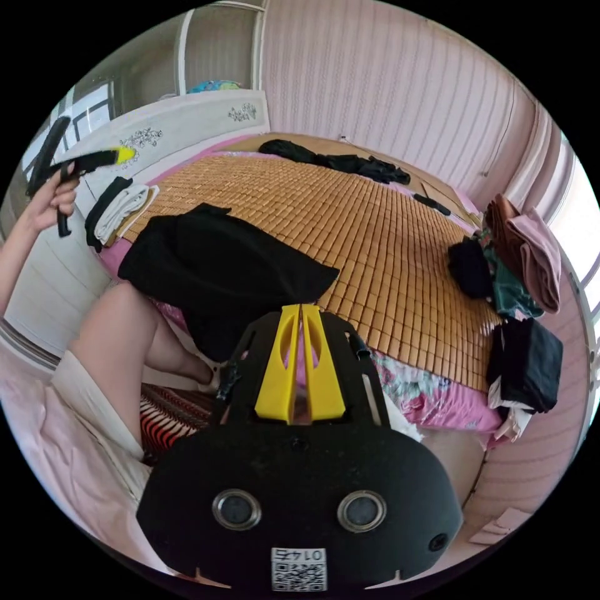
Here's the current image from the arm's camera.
Operator: The spot at pixel column 384, row 269 and the spot at pixel column 324, row 189: which one is nearer to the camera?
Robot: The spot at pixel column 384, row 269.
Operator: At what distance from the camera does the spot at pixel column 234, row 375 appear, in inches? Say it as you would aloud.
Robot: Three inches.
Operator: From the viewpoint of this shot, is the spot at pixel column 325, row 294 under 30 inches away?
Robot: Yes.
Operator: need distance the spot at pixel column 325, row 294 to the spot at pixel column 230, row 177
(in inches) Say it as you would aloud.
Robot: Twenty-seven inches.
Operator: Would you say the spot at pixel column 198, row 176 lies more than 10 inches from where the camera is?
Robot: Yes.
Operator: distance from camera to the spot at pixel column 169, row 181, in inches? Say it as you would aloud.
Robot: Twenty-four inches.
Operator: From the spot at pixel column 324, row 189, how far is the spot at pixel column 169, row 181, in inches? Say it as you would aloud.
Robot: Thirty-one inches.
Operator: From the viewpoint of this shot, is the spot at pixel column 230, row 177 under 12 inches away?
Robot: No.
